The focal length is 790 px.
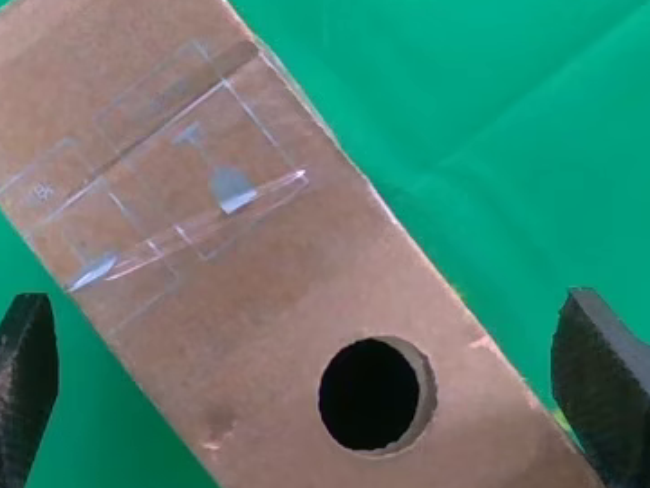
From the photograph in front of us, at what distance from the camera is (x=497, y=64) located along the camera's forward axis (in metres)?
0.394

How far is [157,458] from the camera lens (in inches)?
14.38

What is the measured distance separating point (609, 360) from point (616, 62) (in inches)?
11.78

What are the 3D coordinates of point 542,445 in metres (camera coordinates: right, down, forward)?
(0.037, 0.035, 0.138)

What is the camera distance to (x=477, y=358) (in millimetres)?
138

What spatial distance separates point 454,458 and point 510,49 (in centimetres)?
29.6

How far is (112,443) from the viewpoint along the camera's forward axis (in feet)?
1.185

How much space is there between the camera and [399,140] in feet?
1.270

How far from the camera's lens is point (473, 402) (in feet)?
0.452

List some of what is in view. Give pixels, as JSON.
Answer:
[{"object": "shiny clear tape", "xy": [181, 185]}]

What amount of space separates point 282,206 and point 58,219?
0.128ft

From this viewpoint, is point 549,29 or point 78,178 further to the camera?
point 549,29

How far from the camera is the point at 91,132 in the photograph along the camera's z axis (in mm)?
135

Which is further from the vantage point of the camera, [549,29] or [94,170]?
[549,29]

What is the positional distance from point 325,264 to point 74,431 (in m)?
0.265

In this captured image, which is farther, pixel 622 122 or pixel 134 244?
pixel 622 122

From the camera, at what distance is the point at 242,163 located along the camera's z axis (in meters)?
0.136

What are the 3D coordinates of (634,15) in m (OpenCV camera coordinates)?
(0.150, -0.111, 0.403)
